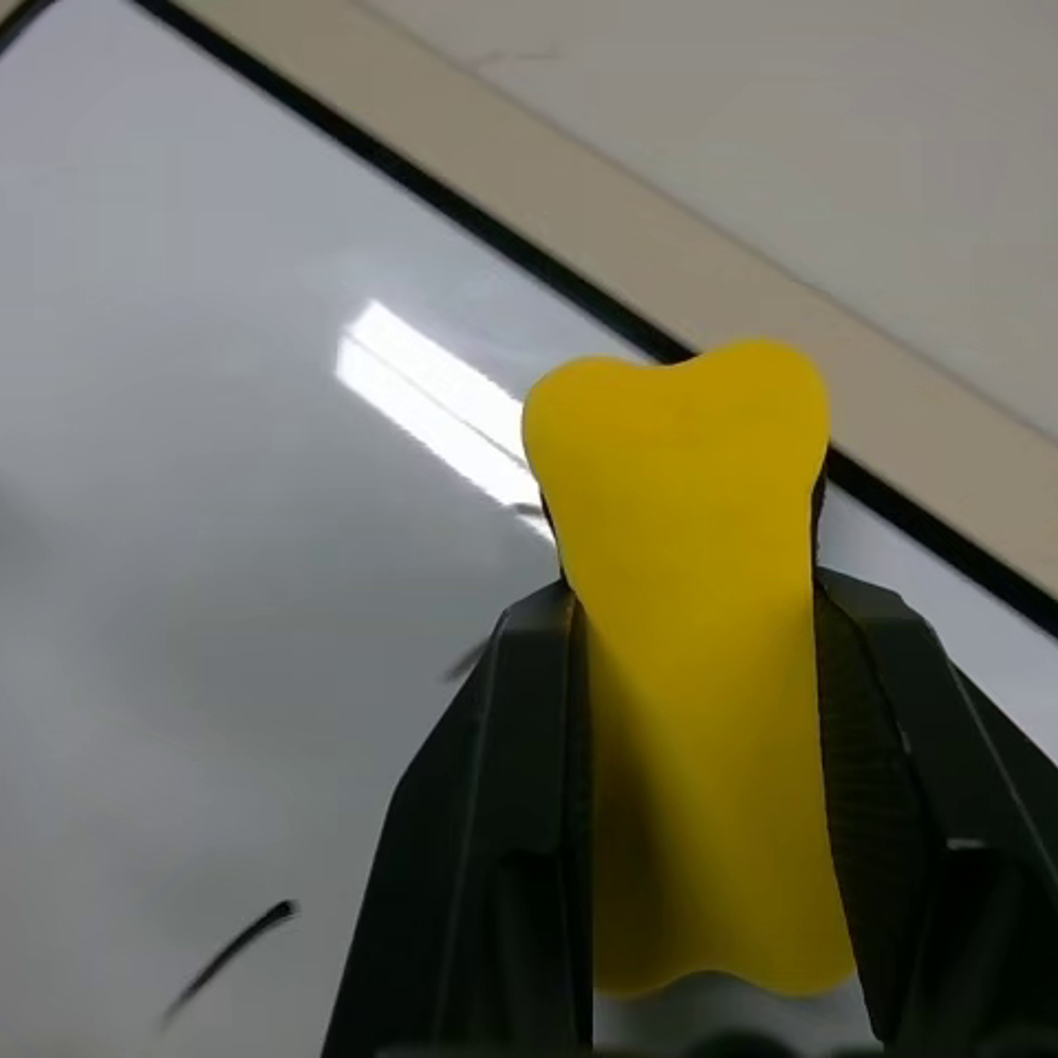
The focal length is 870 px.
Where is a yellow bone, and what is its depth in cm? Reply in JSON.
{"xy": [691, 684], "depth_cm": 8.9}
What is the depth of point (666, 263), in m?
0.132
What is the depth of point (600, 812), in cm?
8.9
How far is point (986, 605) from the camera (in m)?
0.116
